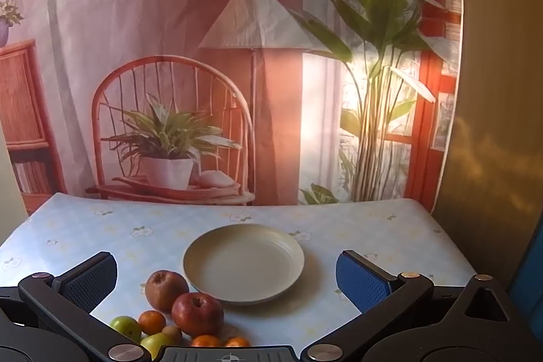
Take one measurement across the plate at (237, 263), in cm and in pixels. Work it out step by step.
Real size ≈ 19.3 cm
Opposite edges: (182, 264), (303, 264)
Size in the image = 303 - 182 = 121 px
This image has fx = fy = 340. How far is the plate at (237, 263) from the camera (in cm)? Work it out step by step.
Distance from the camera = focal length × real size / size in the image = 340 × 19.3 / 121 = 54.2 cm
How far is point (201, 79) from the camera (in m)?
0.726
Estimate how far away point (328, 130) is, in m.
0.755
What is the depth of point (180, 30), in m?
0.680
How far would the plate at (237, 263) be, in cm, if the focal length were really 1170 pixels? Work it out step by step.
Distance from the camera = focal length × real size / size in the image = 1170 × 19.3 / 121 = 186.6 cm
